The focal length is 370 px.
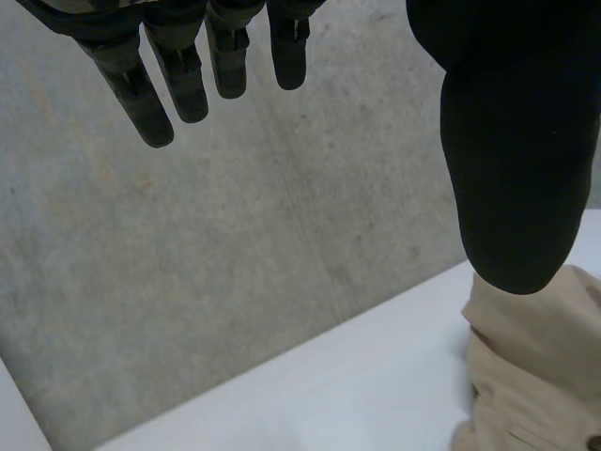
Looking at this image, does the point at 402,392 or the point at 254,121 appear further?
the point at 254,121

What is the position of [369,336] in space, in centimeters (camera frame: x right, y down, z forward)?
(12.8, 20.3, 69.0)

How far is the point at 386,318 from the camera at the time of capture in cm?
73.3

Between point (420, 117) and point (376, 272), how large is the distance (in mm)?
353

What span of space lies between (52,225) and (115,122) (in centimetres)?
20.5

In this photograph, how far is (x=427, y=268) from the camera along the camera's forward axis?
0.835 m

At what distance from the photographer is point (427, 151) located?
816mm

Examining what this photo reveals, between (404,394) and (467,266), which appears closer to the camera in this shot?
(404,394)

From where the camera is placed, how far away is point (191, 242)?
68.9 cm

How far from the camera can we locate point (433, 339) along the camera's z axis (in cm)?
60.4

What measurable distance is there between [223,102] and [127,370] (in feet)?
1.729

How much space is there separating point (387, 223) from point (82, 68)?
0.640 metres

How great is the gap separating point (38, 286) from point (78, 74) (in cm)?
36.4

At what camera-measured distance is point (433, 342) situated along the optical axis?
23.47 inches

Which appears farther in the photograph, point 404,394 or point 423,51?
point 423,51

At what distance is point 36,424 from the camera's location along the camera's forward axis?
0.626 meters

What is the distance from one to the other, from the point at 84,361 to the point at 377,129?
71.7cm

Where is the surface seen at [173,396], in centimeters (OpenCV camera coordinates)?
(-24.4, 31.9, 69.8)

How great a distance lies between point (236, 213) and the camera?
2.327 feet

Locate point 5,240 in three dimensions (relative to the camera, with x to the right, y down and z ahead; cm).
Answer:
(-48.8, 1.9, 60.2)

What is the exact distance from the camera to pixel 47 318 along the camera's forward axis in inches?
24.76
